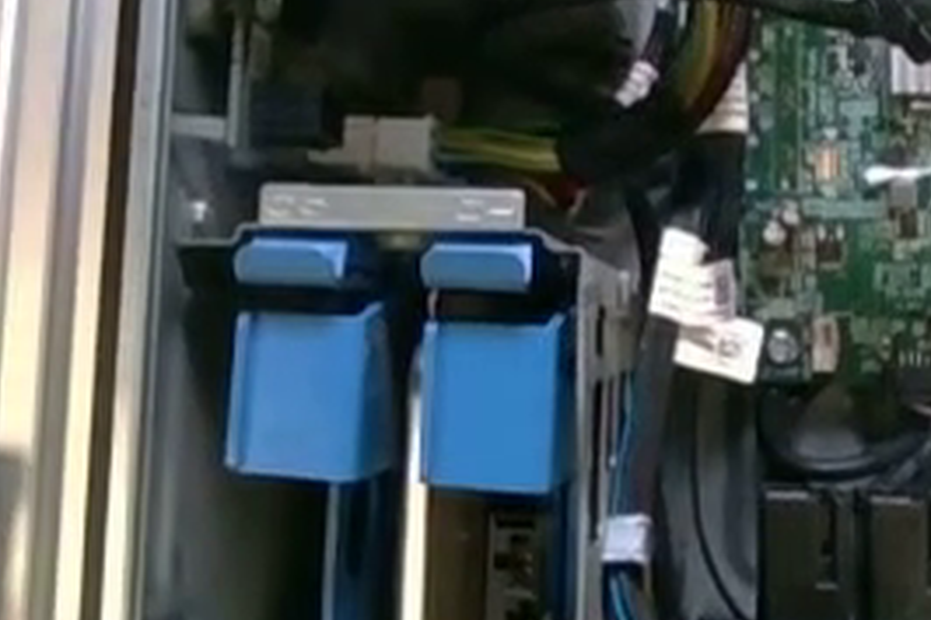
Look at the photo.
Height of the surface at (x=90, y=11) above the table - 0.0 inches
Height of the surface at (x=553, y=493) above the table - 6.0 inches
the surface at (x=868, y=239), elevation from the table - 0.7 inches
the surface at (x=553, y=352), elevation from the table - 6.1 inches
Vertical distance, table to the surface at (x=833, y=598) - 3.7 inches
